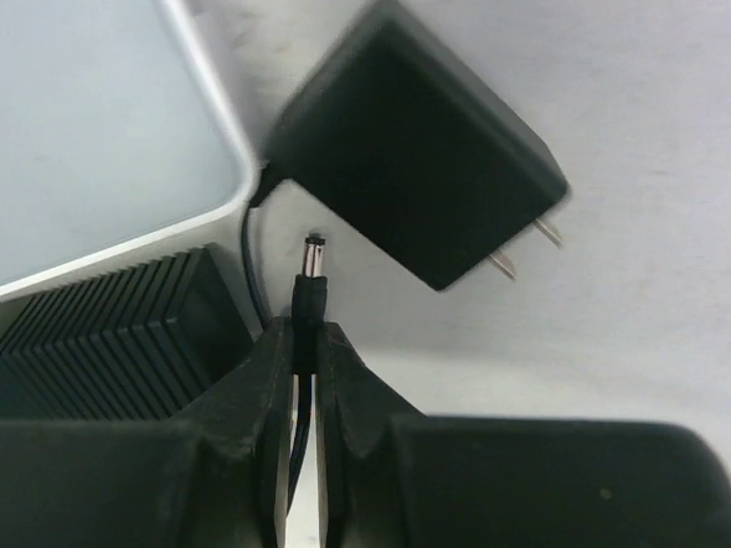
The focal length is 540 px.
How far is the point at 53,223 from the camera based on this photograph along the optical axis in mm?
106

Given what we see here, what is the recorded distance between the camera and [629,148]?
129mm

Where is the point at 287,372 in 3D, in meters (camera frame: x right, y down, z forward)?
(-0.017, 0.021, 0.116)

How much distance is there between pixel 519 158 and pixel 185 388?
0.09 meters

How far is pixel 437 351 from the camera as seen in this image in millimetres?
160

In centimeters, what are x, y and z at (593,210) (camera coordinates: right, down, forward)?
(5.6, -1.6, 13.7)

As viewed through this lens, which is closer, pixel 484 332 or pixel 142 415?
pixel 142 415

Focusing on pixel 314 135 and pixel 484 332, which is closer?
pixel 314 135

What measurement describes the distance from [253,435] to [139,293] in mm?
67

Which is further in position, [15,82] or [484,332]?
[484,332]

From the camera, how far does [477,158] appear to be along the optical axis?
0.327 ft

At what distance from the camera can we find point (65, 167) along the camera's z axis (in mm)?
100

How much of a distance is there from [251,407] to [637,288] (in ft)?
0.38

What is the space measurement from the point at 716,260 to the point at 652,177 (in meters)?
0.03

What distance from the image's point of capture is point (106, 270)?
0.434ft

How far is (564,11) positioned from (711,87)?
0.126 feet

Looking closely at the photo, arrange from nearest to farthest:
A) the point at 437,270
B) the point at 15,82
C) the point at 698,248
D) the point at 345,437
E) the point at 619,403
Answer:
the point at 345,437 → the point at 15,82 → the point at 437,270 → the point at 698,248 → the point at 619,403

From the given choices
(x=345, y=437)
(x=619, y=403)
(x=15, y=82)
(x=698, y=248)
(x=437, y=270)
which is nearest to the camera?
(x=345, y=437)

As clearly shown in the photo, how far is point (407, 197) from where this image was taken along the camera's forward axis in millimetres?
104

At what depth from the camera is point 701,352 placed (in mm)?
166

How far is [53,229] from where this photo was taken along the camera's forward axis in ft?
0.35

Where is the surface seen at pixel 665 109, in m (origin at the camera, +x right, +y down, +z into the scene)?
(0.066, -0.036, 0.124)

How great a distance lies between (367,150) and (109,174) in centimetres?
5.1
